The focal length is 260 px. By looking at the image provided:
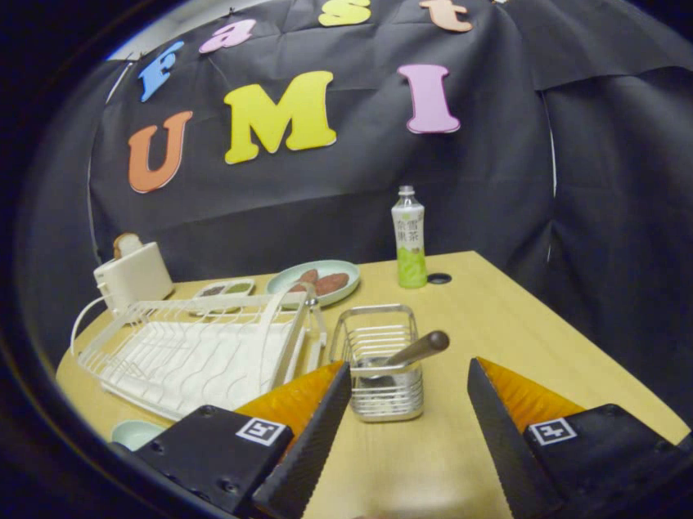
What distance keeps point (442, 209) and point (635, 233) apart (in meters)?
0.569

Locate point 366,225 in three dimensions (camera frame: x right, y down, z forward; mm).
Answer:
(56, -112, 749)

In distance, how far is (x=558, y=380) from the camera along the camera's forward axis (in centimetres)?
18.0

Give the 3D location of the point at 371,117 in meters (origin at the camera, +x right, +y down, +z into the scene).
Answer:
(0.043, -0.464, 0.648)

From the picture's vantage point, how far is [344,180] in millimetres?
710

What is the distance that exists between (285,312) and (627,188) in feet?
2.817

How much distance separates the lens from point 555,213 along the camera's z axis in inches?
26.17

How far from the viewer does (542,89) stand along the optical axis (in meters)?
0.509

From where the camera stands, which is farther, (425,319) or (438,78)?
(438,78)

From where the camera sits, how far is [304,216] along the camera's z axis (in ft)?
2.444

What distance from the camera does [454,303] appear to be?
0.413 m

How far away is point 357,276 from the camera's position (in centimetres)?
56.2

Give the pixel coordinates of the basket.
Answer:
(373, 359)

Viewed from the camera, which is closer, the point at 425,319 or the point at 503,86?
the point at 425,319

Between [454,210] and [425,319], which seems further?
[454,210]

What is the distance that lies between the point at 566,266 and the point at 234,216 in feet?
3.535

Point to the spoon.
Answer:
[415, 351]

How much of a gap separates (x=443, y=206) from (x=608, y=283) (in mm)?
569

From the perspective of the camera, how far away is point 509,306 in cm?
36.2
